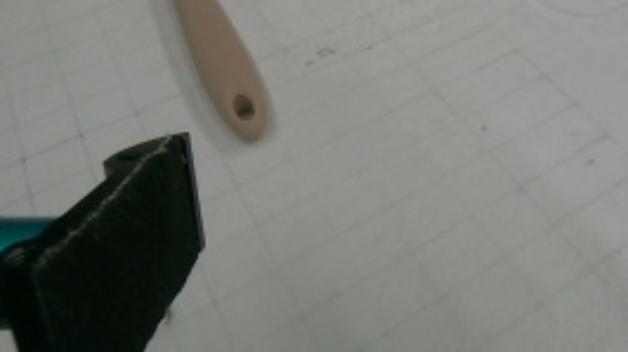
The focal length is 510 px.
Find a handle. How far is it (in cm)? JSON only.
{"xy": [225, 64], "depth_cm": 21.9}
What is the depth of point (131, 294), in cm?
7.0
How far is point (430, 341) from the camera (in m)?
0.17
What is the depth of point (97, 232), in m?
0.06
